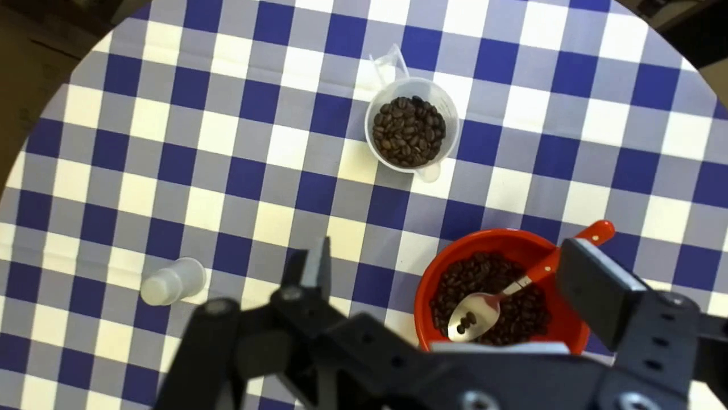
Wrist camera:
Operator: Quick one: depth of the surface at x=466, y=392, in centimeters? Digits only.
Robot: 7.5
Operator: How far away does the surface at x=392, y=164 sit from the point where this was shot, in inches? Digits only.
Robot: 15.4
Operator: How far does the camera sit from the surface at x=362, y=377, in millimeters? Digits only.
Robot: 85
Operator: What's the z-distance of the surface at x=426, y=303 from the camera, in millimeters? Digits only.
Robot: 431
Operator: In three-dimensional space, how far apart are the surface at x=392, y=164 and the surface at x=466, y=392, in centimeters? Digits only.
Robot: 32.5
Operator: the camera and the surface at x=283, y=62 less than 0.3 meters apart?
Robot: nope
